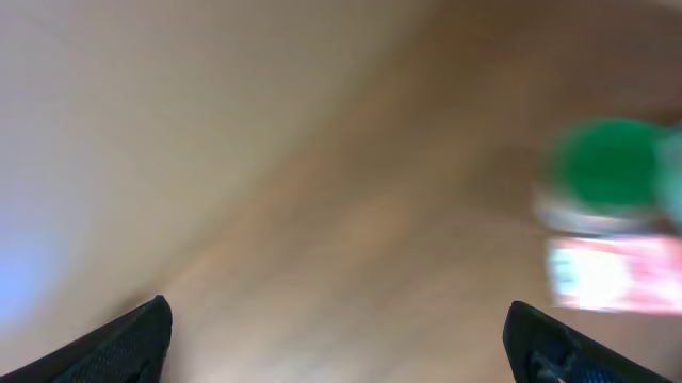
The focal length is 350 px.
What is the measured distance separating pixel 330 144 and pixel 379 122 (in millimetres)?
68

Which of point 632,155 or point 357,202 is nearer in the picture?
point 632,155

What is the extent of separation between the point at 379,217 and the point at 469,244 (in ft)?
0.32

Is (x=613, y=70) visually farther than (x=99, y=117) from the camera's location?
Yes

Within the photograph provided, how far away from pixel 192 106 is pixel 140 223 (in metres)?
0.16

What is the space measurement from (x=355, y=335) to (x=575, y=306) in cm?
19.3

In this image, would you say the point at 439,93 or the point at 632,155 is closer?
the point at 632,155

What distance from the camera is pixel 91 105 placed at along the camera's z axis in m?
0.30

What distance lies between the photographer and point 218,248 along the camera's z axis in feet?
1.50

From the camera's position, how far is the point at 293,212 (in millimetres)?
430

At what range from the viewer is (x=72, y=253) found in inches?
14.74

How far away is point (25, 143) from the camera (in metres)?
0.29

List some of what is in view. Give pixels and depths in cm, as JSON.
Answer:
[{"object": "pink-and-white packet", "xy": [613, 270], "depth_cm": 27.5}]

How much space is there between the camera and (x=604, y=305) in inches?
10.55

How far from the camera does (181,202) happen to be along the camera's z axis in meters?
0.42

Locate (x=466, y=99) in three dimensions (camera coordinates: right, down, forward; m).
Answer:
(0.145, -0.103, 0.390)

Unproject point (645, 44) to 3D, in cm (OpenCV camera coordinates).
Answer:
(29.8, -14.2, 33.2)

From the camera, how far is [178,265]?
0.48 metres
